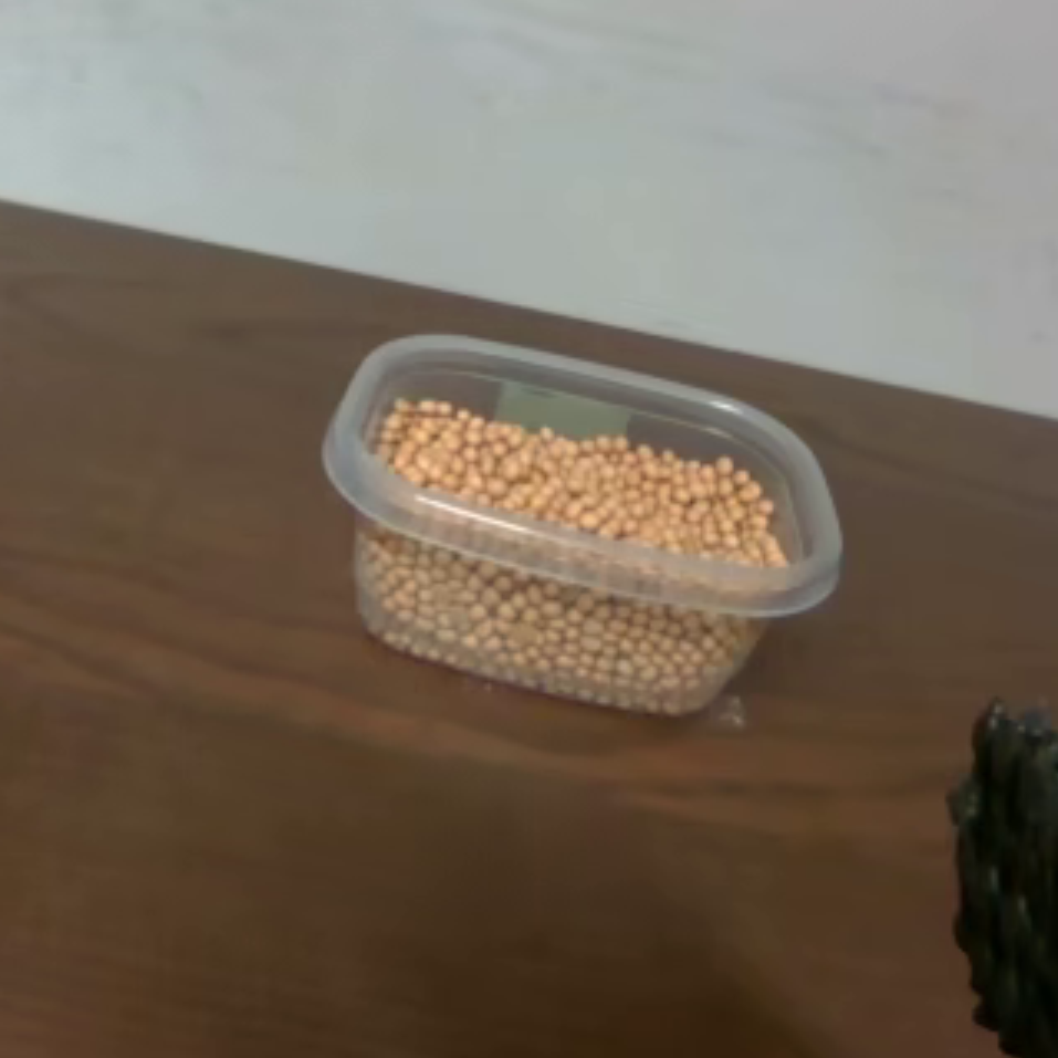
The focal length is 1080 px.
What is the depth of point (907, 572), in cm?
44.5
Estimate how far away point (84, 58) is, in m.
0.568
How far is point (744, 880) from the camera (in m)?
0.297
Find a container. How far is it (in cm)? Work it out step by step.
Pixel: (582, 615)
Edges: (325, 469), (832, 590)
Apparent size = sqrt((832 - 325)^2 + (590 - 469)^2) = 521 px
Physical size ≈ 14.7 cm
Depth = focal length * physical size / apparent size = 1080 * 14.7 / 521 = 30.5 cm
